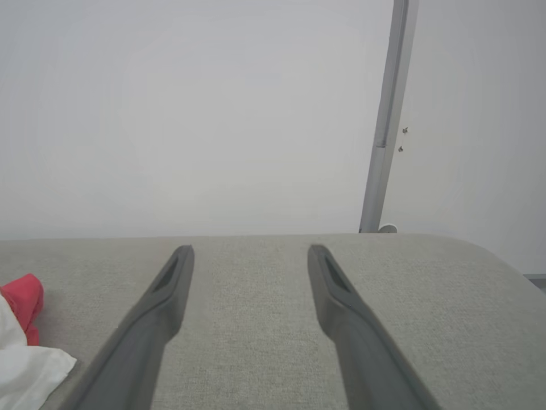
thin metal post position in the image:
(384, 114)
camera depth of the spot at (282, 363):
23.9cm
